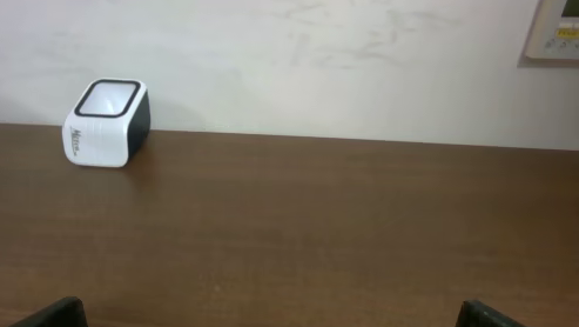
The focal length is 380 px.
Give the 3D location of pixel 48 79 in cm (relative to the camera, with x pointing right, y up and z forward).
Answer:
(-38.9, 13.6, 59.7)

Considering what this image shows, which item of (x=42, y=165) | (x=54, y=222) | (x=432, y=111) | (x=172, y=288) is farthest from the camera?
(x=432, y=111)

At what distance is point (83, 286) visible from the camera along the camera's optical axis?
318 millimetres

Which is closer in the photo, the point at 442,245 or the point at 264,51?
the point at 442,245

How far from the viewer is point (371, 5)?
0.546m

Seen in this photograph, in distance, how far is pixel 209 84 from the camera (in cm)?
59.8

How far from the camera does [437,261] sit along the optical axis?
0.375 metres

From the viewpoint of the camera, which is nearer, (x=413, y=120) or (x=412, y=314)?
(x=412, y=314)

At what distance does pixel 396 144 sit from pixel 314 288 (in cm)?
35.7

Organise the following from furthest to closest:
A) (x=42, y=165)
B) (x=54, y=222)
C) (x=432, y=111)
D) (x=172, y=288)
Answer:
(x=432, y=111) > (x=42, y=165) > (x=54, y=222) > (x=172, y=288)

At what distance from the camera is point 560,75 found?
0.584m

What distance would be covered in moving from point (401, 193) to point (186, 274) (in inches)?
11.24

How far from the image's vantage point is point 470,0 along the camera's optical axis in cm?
54.1

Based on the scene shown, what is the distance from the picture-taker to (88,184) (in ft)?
1.533

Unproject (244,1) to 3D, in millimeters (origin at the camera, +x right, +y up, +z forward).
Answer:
(-64, 229, 545)

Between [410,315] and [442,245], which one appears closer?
[410,315]

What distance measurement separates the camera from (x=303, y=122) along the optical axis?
2.051ft

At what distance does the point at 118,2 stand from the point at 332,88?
34.1 cm

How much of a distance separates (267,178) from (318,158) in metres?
0.097

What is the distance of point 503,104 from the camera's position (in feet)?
1.986

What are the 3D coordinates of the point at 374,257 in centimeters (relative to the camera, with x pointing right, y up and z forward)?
(8.3, -9.2, 37.6)

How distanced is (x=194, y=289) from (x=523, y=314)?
278mm

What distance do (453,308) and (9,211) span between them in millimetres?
466
